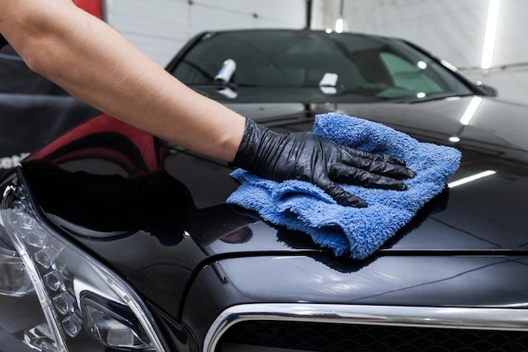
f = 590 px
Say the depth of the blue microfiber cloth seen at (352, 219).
62.9cm
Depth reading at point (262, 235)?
65.8cm
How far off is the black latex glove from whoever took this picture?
74.9cm
